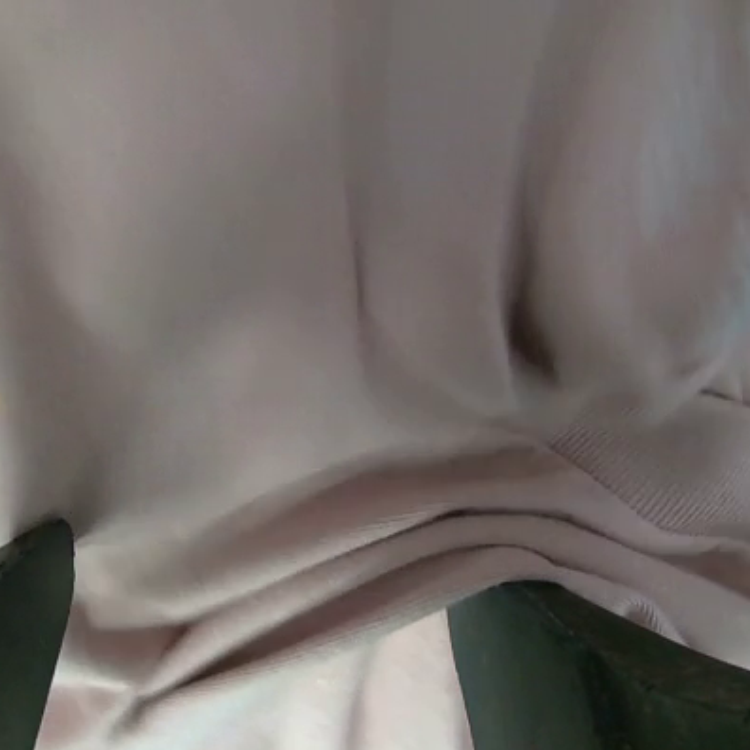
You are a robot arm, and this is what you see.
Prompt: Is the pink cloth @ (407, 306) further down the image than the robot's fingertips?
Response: no

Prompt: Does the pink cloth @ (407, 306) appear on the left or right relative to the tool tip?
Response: right

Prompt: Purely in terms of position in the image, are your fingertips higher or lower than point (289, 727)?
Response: higher

